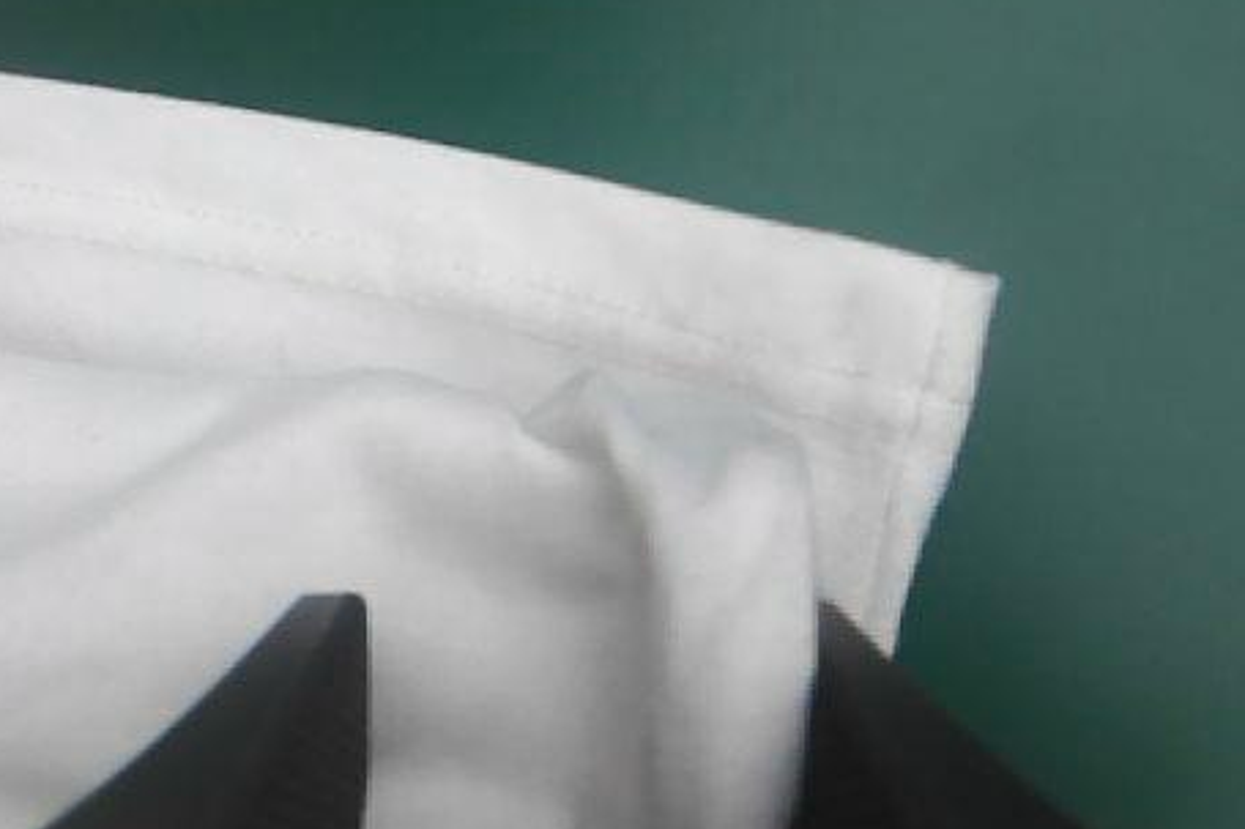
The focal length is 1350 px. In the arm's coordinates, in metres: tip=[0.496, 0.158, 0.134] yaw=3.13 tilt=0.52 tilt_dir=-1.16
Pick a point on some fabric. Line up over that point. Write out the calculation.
Fabric: pixel (34, 348)
Going straight down, the gripper lands at: (581, 682)
Gap right in the picture ~ -0.069 m
Gap up in the picture ~ 0.033 m
Picture right, in the arm's axes = (cos(yaw), sin(yaw)) = (cos(3.13), sin(3.13)) = (-1.000, 0.012)
Picture up, in the arm's axes = (-sin(yaw), cos(yaw)) = (-0.012, -1.000)
Move = gap right * picture right + gap up * picture up = -0.069 * (-1.000, 0.012) + 0.033 * (-0.012, -1.000) = (0.069, -0.034) m
New position = tip + move = (0.496, 0.158) + (0.069, -0.034) = (0.565, 0.124) m
Distance to move = sqrt(0.069**2 + (-0.034)**2) = 0.077 m
Lined up before the move (within 0.02 m)? 0.077 >= 0.02, so no
